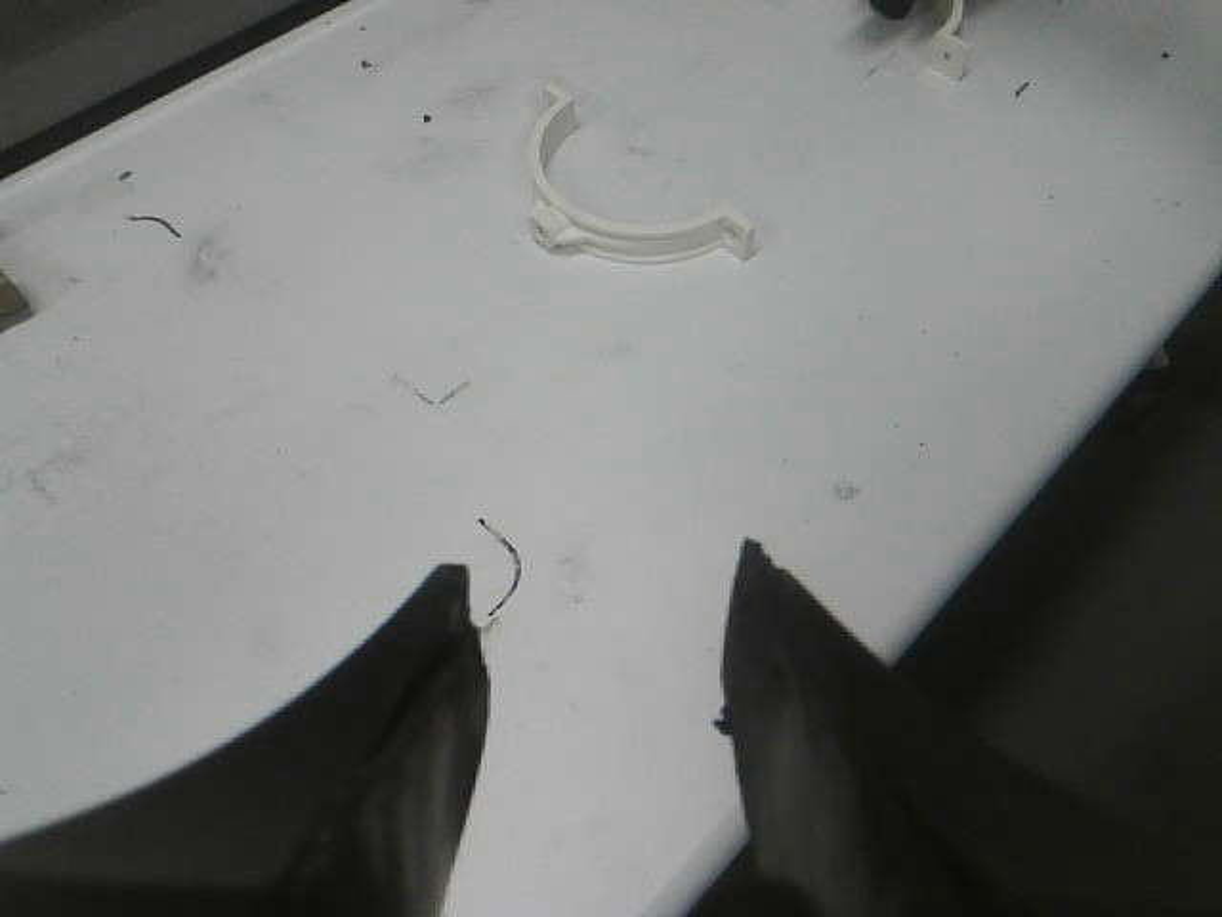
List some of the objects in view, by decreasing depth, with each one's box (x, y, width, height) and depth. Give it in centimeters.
white plastic part: [922, 0, 48, 80], 54.4 cm
white plastic part: [529, 86, 227, 178], 45.4 cm

